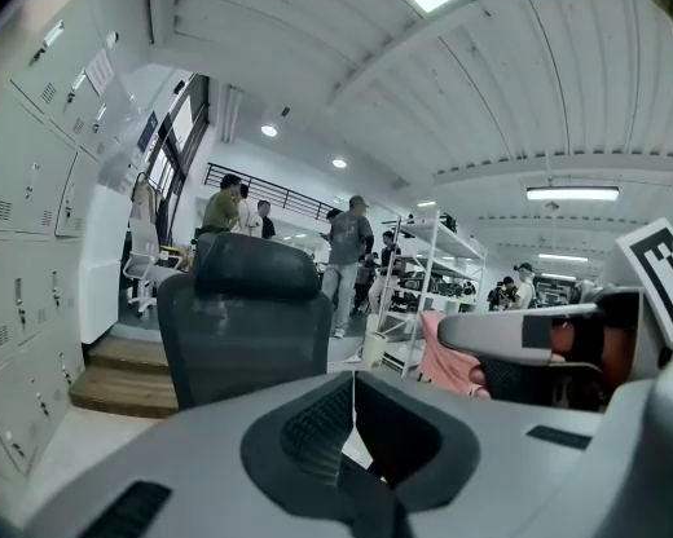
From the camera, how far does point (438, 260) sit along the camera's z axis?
2.10 meters

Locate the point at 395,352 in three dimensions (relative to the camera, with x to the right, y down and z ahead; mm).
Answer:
(755, 1087, 2336)

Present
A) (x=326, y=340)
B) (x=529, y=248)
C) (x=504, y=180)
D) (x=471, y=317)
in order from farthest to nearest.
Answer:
1. (x=529, y=248)
2. (x=504, y=180)
3. (x=326, y=340)
4. (x=471, y=317)

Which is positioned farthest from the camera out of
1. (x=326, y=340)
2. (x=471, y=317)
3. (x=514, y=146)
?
(x=514, y=146)

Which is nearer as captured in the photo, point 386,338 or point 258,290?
point 258,290

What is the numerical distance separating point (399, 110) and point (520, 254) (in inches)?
207.96

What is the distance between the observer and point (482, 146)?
1783 millimetres

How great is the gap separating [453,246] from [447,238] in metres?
0.40

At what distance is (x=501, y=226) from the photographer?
3.34m

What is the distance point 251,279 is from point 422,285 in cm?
202.4

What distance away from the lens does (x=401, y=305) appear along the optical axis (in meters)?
4.88

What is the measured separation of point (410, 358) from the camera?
6.588 ft

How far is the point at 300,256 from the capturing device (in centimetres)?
60.7

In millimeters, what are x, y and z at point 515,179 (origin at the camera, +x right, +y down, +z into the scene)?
(2538, -1345, 2034)

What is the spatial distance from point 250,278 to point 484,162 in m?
3.01

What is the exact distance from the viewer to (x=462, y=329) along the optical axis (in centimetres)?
11.1

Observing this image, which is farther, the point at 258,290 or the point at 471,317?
the point at 258,290

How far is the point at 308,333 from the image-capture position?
2.031 feet

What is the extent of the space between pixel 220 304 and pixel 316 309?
30.4 centimetres

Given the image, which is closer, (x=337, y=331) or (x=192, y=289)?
(x=192, y=289)

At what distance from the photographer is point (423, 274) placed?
2.17m

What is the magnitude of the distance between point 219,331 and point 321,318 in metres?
0.33

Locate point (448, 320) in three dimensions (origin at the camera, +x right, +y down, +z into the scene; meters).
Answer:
(0.079, 0.036, 0.122)
